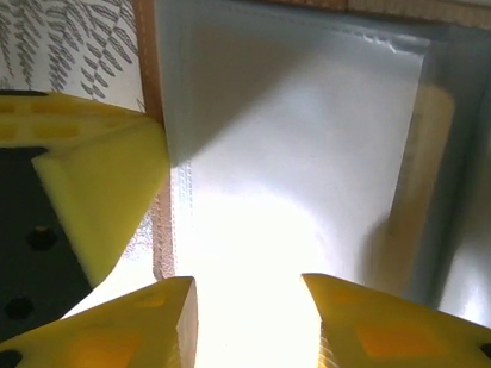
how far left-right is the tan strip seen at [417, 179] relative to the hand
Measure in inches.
right 1.2 inches
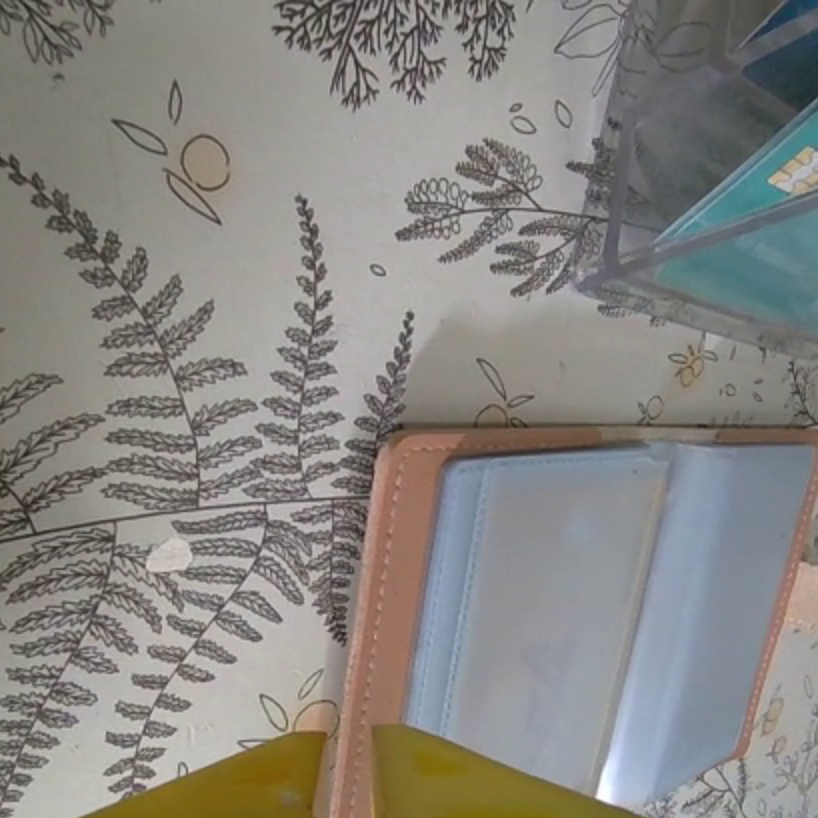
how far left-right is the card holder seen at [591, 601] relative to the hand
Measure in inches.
right 2.1 inches
